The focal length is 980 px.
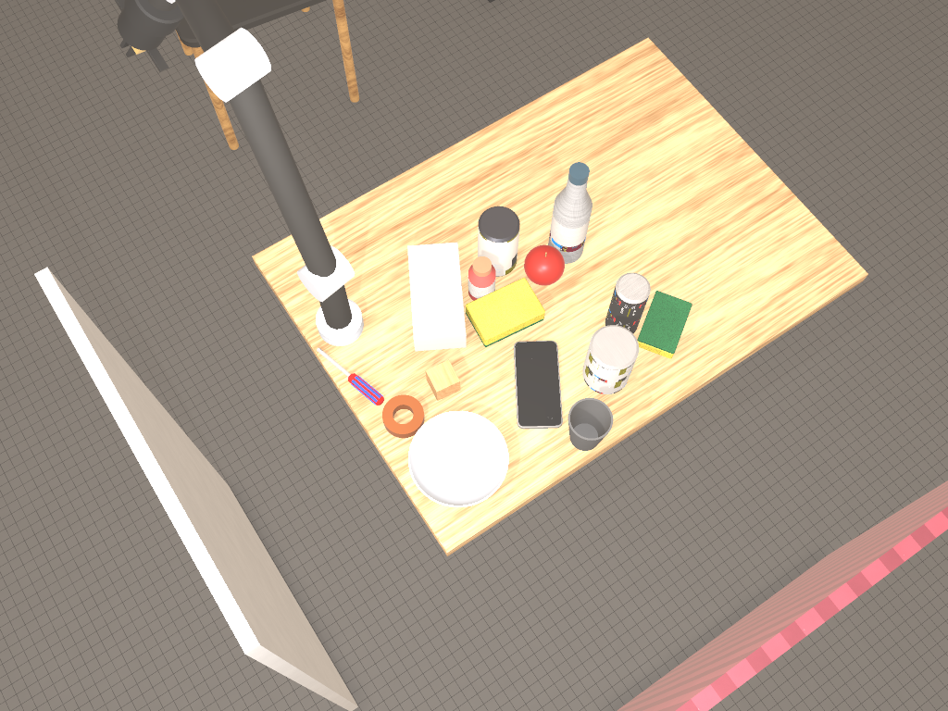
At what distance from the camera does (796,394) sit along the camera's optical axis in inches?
100.07

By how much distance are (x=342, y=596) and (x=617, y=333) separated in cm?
117.4

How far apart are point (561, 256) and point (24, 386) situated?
1.63 metres

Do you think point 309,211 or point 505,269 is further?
point 505,269

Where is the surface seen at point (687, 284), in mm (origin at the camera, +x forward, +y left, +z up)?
(1636, -355, 118)

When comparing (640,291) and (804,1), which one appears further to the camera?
(804,1)

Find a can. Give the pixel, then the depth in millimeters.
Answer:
[629,301], 1477 millimeters

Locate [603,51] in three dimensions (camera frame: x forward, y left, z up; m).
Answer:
(2.979, -0.392, 0.922)

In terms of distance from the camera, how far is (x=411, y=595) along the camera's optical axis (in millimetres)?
2337

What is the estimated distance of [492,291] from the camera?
1.60 meters

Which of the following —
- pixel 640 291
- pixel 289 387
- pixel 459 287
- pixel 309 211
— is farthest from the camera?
pixel 289 387

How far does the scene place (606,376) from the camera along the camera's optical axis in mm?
1487

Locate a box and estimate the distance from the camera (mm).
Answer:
(436,296), 1572 mm

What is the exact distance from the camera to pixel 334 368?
5.165 ft

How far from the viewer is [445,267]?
1.59 metres

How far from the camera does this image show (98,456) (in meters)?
2.47

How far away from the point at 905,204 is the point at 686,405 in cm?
90.4

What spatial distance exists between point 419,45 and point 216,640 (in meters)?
1.80

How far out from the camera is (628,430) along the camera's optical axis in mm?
1535
